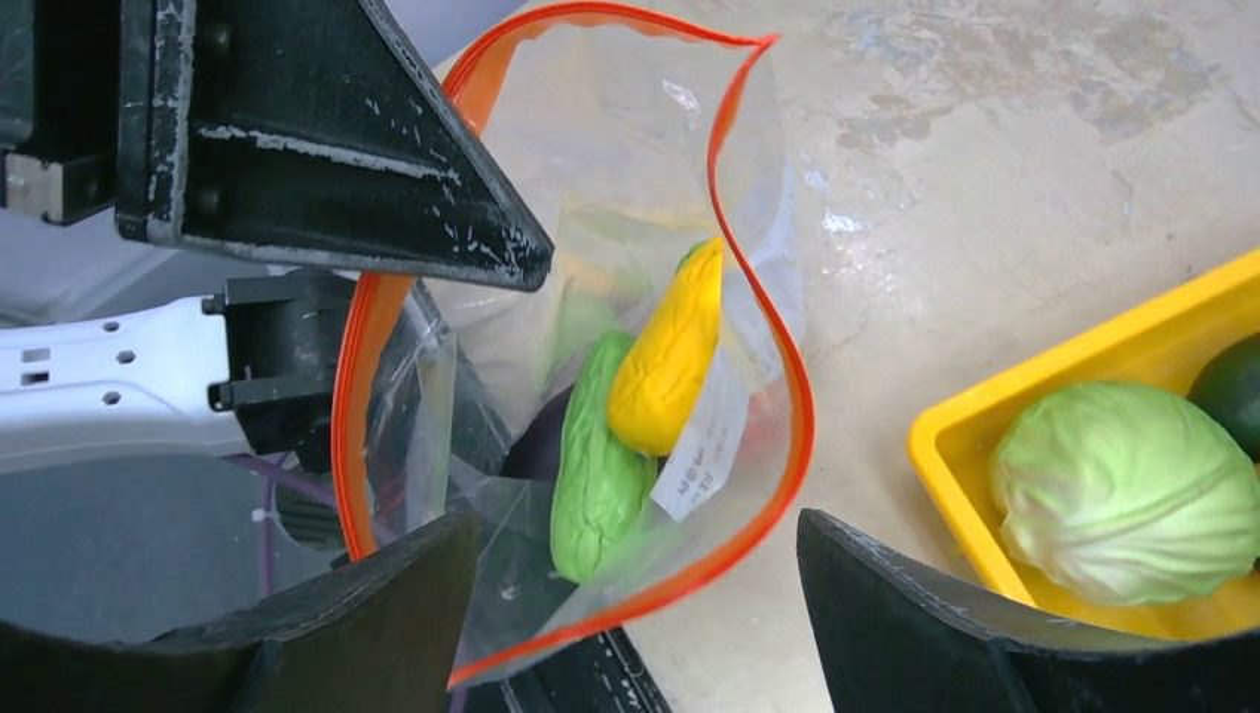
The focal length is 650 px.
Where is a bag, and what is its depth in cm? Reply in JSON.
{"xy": [624, 193], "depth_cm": 45.0}
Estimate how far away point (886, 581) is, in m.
0.09
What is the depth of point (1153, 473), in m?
0.25
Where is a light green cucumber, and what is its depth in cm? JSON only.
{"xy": [596, 476], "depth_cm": 26.7}
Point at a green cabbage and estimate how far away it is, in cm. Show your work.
Location: (1129, 490)
Opposite edges: (1124, 382), (1124, 608)
Size in the image = 608 − 382 = 226 px
Real size ≈ 9.5 cm
Distance from the camera = focal length × real size / size in the image = 650 × 9.5 / 226 = 27.3 cm
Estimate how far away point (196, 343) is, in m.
0.28
